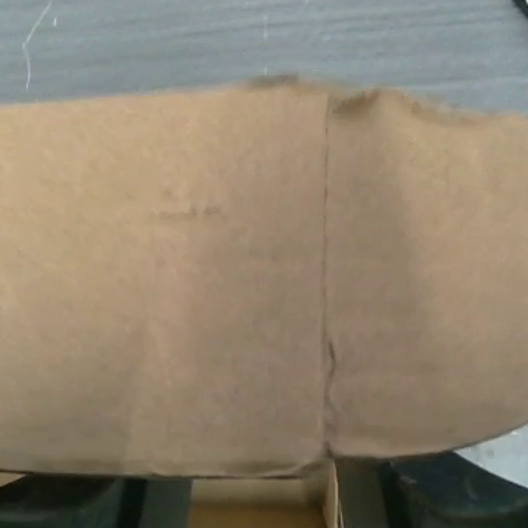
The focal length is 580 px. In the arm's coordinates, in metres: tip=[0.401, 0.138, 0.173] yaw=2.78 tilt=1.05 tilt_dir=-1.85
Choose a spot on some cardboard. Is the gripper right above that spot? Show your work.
Cardboard: pixel (254, 279)
Spot straight below the gripper: (259, 381)
Gap right in the image ~ 0.009 m
Gap up in the image ~ 0.012 m
Image right, in the arm's axes = (cos(yaw), sin(yaw)) = (cos(2.78), sin(2.78)) = (-0.935, 0.354)
Image up, in the arm's axes = (-sin(yaw), cos(yaw)) = (-0.354, -0.935)
Move = gap right * image right + gap up * image up = 0.009 * (-0.935, 0.354) + 0.012 * (-0.354, -0.935) = (-0.013, -0.008) m
Target = tip + move = (0.401, 0.138) + (-0.013, -0.008) = (0.388, 0.130) m
Distance to move = sqrt((-0.013)**2 + (-0.008)**2) = 0.015 m
Lined up (within 0.02 m)? 0.015 < 0.02, so yes
